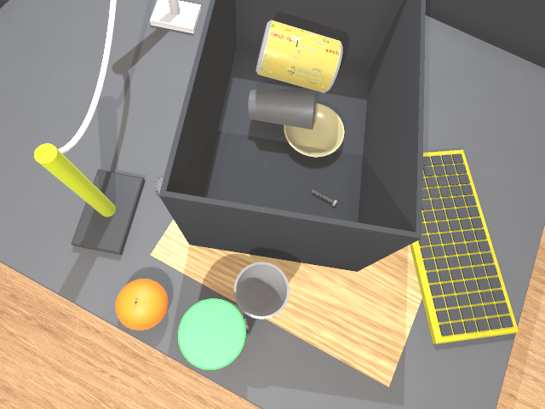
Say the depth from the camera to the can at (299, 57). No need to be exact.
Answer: Around 51 cm.
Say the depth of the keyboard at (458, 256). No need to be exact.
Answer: Around 58 cm.
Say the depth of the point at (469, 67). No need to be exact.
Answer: Around 72 cm.
